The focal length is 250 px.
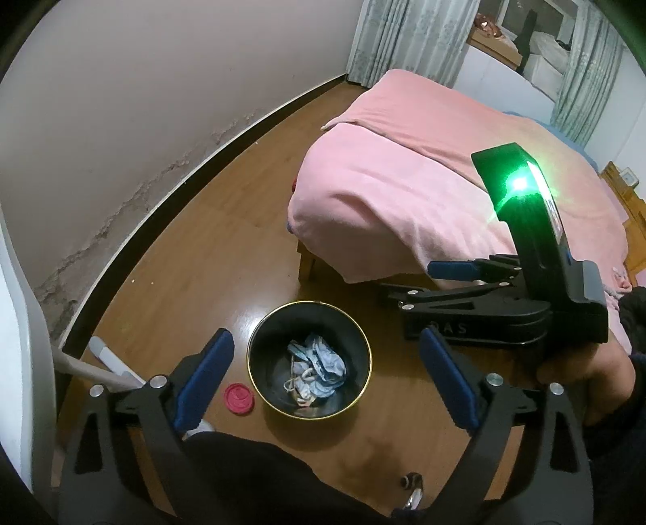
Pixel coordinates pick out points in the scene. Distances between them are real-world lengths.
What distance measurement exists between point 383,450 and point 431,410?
196mm

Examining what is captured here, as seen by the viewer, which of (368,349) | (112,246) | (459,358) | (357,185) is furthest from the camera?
(112,246)

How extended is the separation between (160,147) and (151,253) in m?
0.386

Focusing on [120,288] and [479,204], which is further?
[120,288]

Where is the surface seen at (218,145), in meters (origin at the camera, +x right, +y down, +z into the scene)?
(-0.470, -0.527, 0.956)

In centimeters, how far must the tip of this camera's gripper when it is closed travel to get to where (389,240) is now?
31.7

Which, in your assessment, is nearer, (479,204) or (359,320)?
(479,204)

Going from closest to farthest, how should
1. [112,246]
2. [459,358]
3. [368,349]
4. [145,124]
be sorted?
[459,358] < [368,349] < [145,124] < [112,246]

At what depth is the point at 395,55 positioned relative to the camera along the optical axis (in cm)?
169.4

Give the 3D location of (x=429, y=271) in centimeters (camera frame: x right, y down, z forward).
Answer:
(10.8, 0.9, 23.8)

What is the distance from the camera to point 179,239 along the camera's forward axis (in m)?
0.817

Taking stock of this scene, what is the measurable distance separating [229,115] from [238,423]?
1.172 meters

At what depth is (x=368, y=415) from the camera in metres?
0.607

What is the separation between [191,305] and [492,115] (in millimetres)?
2004

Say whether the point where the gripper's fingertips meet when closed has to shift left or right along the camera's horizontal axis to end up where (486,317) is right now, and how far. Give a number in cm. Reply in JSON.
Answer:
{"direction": "right", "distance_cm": 8.1}

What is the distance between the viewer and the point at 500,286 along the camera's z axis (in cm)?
11.5

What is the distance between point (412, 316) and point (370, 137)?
1.947ft

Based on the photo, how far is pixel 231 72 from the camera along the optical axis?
0.754m

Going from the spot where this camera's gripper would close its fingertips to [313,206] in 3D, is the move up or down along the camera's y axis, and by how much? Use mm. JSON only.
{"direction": "up", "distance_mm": 132}

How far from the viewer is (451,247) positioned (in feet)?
1.323

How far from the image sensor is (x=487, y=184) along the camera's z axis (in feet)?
0.342

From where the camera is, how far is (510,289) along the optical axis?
107 mm

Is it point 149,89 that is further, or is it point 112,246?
point 112,246

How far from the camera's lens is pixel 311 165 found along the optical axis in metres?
0.470

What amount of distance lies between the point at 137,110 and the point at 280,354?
0.820 metres

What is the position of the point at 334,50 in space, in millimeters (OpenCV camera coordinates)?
(97, -1773, 1518)

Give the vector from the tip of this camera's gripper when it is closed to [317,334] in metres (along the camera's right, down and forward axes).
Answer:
(-0.014, 0.144, 0.482)
